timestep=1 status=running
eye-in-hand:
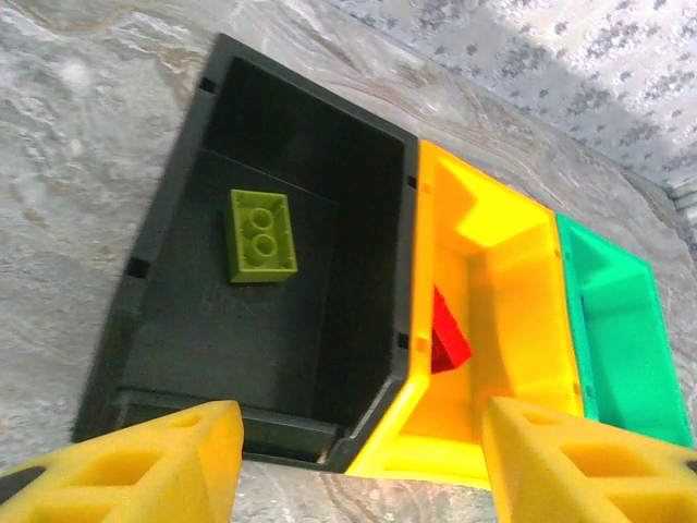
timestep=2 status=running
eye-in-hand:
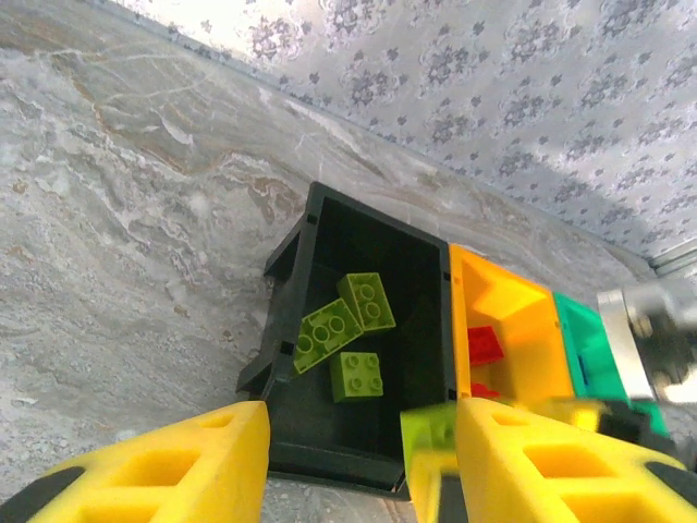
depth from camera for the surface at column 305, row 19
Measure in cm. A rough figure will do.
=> 41
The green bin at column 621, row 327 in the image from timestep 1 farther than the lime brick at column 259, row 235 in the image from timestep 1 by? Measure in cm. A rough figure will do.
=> 11
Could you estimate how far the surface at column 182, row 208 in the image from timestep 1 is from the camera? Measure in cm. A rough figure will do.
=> 24
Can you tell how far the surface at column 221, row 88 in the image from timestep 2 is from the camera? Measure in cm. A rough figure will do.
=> 40
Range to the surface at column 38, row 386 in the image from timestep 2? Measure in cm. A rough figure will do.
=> 23
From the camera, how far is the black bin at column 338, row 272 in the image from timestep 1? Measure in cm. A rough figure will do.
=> 27
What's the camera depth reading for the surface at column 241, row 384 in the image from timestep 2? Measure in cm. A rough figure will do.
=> 27
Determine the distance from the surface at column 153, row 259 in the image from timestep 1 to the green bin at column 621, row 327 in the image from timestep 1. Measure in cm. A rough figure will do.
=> 35
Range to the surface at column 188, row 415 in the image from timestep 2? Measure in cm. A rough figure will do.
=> 26
